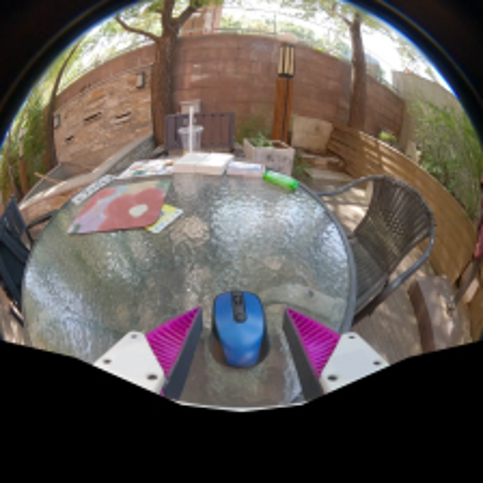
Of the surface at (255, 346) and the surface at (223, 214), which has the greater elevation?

surface at (255, 346)

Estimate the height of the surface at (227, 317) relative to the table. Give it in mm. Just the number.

33

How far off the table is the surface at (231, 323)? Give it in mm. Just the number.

34

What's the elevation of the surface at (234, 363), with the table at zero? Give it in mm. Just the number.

18

